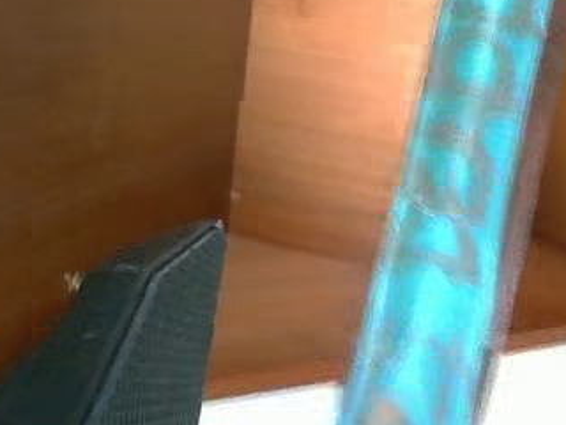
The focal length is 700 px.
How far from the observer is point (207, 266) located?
9.7 cm

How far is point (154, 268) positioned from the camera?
82 mm

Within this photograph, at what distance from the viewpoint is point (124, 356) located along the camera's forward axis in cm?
7.0

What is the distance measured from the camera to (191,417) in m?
0.09

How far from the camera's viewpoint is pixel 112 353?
7.0 cm

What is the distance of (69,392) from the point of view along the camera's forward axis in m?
0.07

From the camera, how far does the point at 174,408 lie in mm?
84

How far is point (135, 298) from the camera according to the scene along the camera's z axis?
0.08m
